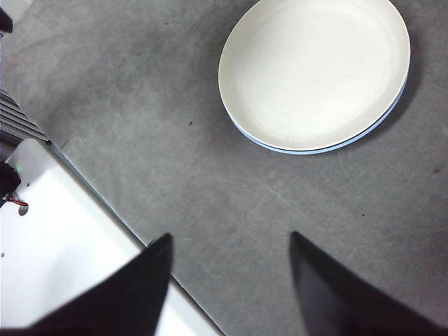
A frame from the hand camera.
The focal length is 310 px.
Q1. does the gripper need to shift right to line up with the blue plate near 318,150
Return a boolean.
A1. True

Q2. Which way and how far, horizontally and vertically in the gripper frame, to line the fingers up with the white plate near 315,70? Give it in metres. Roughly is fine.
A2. right by 0.10, up by 0.04

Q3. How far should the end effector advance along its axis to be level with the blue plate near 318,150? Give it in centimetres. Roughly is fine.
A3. 20

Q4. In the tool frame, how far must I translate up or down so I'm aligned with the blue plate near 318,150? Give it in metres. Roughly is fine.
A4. down by 0.03

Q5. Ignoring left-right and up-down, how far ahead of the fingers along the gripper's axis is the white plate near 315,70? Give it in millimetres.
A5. 277

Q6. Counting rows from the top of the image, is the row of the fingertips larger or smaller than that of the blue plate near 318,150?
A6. Larger

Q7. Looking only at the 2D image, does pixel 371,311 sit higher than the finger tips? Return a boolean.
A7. False

